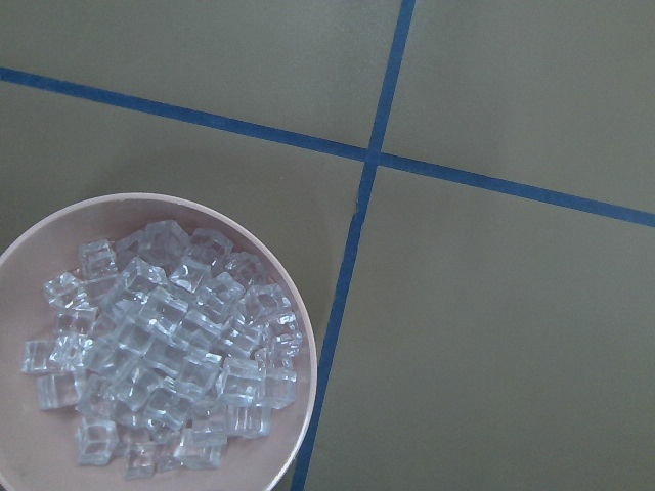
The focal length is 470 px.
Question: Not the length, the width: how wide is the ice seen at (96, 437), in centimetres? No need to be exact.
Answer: Best guess: 3 cm.

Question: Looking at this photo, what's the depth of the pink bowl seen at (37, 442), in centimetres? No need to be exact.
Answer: That's 30 cm.

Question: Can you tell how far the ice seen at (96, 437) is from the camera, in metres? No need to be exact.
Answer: That's 0.31 m.

